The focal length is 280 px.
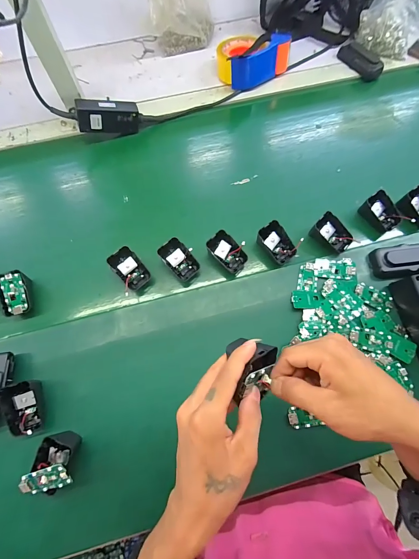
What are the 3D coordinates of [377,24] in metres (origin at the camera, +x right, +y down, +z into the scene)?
(0.392, -0.594, 0.642)

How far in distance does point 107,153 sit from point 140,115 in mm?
102

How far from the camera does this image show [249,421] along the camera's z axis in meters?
0.24

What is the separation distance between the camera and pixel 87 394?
0.40 metres

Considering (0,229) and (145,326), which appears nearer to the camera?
(145,326)

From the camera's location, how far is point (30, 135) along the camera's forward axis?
58.7cm

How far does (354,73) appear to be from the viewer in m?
0.64

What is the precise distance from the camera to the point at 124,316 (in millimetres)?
437

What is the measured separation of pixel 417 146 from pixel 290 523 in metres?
0.75

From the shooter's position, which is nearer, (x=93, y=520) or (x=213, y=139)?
(x=93, y=520)

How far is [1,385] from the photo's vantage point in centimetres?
37.8

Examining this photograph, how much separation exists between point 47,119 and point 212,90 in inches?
14.82

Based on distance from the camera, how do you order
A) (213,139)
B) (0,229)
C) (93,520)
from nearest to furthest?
(93,520), (0,229), (213,139)

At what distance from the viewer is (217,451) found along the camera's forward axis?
217mm

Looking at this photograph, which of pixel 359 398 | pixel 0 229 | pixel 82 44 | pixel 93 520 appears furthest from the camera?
pixel 82 44

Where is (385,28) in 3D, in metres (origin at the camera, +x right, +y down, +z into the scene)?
(0.398, -0.566, 0.623)

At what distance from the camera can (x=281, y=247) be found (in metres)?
0.47

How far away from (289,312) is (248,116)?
1.707 feet

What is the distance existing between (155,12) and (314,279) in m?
0.65

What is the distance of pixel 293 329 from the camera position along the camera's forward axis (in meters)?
0.43

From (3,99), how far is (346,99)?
808mm

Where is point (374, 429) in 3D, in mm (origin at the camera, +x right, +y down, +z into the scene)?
(128, 116, 214)
